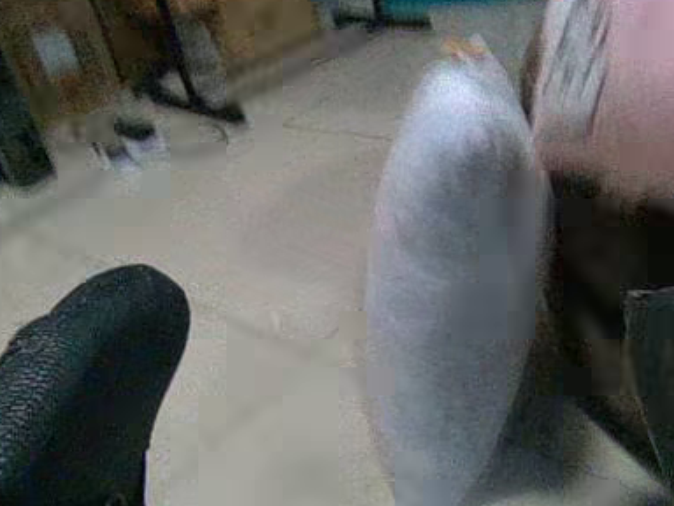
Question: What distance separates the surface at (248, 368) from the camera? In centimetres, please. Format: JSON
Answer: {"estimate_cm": 90.5}

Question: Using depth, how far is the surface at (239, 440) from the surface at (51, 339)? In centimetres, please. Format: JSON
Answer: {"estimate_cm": 77.1}

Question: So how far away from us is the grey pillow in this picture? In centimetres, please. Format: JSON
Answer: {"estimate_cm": 54.4}

